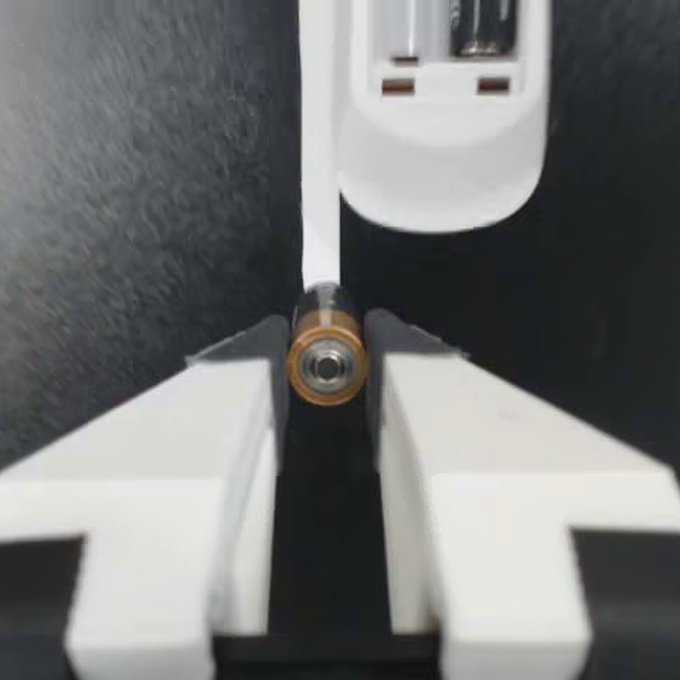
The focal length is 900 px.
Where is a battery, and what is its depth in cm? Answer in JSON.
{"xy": [482, 24], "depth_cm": 18.4}
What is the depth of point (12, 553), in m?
0.06
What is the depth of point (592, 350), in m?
0.22
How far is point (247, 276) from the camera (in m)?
0.22
